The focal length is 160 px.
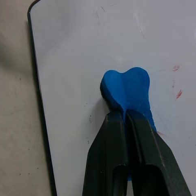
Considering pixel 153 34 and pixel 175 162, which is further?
pixel 153 34

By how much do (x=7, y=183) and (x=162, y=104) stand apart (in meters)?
0.120

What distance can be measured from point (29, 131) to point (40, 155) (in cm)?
2.3

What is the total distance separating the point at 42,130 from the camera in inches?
5.73

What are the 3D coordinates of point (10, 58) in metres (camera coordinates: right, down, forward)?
(-0.085, -0.039, 0.159)

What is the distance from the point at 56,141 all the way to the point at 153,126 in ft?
0.248

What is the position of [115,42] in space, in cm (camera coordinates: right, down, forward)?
(1.5, -4.7, 13.6)

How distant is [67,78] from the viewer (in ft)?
0.464

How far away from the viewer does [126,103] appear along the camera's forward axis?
103 mm

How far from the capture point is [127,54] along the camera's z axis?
0.130 metres

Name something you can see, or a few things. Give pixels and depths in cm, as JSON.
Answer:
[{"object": "drawings", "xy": [179, 94], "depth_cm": 10.7}]

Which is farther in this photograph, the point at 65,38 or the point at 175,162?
the point at 65,38

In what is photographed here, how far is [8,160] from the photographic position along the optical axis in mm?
120

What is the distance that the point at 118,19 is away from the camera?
14.1 cm

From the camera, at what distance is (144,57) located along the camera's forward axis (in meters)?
0.124

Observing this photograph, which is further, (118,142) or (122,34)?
(122,34)

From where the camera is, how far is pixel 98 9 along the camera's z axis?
149mm
